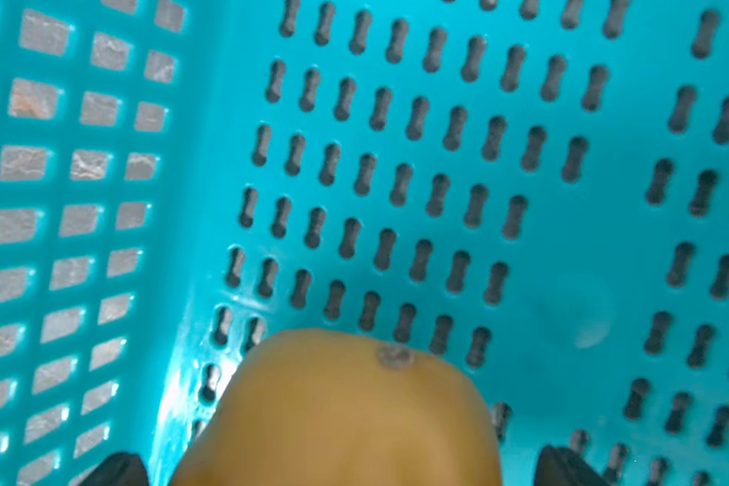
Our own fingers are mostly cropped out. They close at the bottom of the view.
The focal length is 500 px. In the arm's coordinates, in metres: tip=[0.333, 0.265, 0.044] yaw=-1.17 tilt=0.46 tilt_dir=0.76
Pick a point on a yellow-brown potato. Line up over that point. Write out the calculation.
Yellow-brown potato: at (329, 481)
Spot straight below the gripper: (344, 474)
Gap right in the picture ~ 0.001 m
Gap up in the picture ~ 0.008 m
Picture right, in the arm's axes = (cos(yaw), sin(yaw)) = (cos(-1.17), sin(-1.17)) = (0.390, -0.921)
Picture up, in the arm's axes = (-sin(yaw), cos(yaw)) = (0.921, 0.390)
Move = gap right * picture right + gap up * picture up = 0.001 * (0.390, -0.921) + 0.008 * (0.921, 0.390) = (0.008, 0.002) m
Target = tip + move = (0.333, 0.265) + (0.008, 0.002) = (0.341, 0.267) m
Distance to move = sqrt(0.008**2 + 0.002**2) = 0.008 m
Lined up before moving (within 0.02 m)? 0.008 < 0.02, so yes
